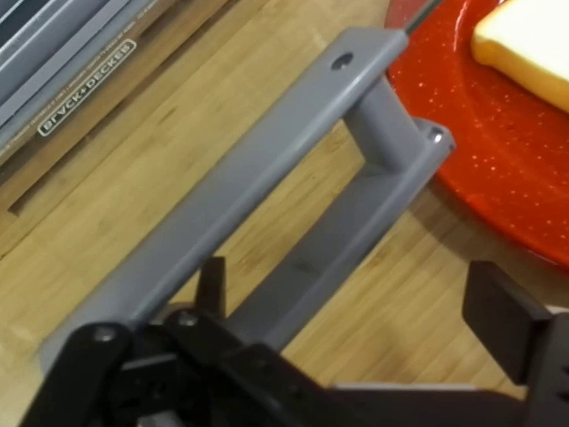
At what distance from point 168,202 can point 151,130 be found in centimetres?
5.6

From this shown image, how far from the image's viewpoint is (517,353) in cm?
13.5

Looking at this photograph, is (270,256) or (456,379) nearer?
(456,379)

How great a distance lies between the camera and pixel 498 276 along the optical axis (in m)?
0.148

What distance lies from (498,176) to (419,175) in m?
0.089

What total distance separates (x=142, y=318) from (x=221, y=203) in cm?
3.7

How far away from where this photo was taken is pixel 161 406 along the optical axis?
0.114 m

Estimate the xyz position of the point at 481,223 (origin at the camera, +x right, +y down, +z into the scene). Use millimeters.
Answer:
(88, 4, 222)

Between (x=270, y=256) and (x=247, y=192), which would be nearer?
(x=247, y=192)

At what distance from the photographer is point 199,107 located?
30.9 cm

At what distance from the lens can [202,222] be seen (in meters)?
0.130

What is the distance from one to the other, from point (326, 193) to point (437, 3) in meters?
0.118

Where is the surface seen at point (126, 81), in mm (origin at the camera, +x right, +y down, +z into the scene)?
(-105, -88, 316)

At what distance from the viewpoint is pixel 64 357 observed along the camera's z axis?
0.099 meters

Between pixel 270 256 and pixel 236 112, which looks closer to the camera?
pixel 270 256

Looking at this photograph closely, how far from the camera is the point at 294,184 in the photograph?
0.274 m

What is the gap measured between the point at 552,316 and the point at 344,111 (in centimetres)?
7.6

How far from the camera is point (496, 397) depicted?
97 mm

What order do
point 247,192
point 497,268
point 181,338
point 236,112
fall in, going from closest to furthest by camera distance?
point 181,338 < point 247,192 < point 497,268 < point 236,112

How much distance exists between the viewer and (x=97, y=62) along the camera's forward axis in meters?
0.274

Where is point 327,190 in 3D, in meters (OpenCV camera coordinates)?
(0.023, -0.013, 0.267)

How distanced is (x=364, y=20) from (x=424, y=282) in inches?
6.63

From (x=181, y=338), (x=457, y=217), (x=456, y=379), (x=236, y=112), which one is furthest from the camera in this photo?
(x=236, y=112)
